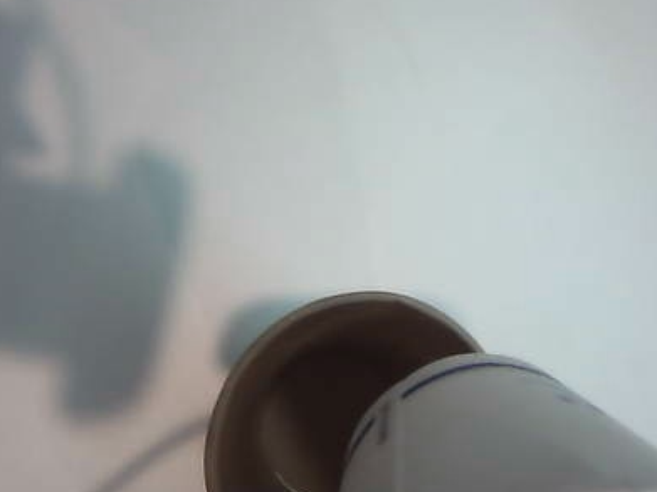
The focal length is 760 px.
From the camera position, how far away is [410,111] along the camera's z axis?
30.3cm

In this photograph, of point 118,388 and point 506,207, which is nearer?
point 118,388

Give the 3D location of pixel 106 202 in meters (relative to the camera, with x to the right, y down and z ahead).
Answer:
(-0.079, -0.016, 0.284)

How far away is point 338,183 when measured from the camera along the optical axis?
295 mm

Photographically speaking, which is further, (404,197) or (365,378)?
(404,197)

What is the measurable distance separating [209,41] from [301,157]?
0.184ft

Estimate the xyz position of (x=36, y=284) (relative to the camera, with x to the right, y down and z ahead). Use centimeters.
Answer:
(-10.1, 1.3, 27.7)

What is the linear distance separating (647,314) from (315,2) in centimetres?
18.3

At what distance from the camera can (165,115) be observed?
29.2cm

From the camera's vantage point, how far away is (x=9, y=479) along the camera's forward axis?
266 millimetres

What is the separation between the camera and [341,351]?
26.8cm

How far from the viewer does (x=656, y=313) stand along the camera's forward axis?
0.985 ft

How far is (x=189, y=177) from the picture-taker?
0.289 meters

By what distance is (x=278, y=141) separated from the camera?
0.967 feet

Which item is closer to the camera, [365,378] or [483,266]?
[365,378]

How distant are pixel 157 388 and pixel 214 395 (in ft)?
0.065

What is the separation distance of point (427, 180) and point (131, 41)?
0.123 meters

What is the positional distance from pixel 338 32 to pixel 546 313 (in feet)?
0.454

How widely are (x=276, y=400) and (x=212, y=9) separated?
150 mm

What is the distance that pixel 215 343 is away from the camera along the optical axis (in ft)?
0.920

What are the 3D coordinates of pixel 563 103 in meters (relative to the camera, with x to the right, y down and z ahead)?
(0.097, -0.059, 0.311)
